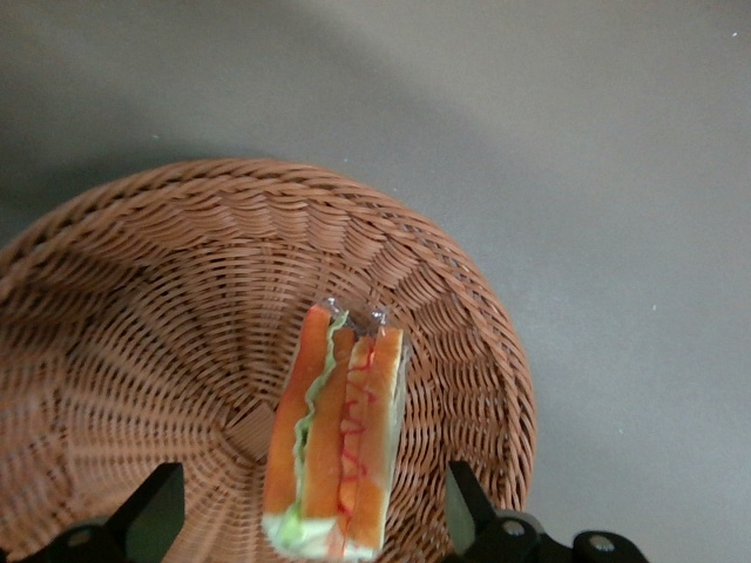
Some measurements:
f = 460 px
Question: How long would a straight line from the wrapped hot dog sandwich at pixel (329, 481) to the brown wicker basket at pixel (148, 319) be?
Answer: 0.141 m

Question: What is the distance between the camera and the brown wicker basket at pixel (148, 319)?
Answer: 0.236 m

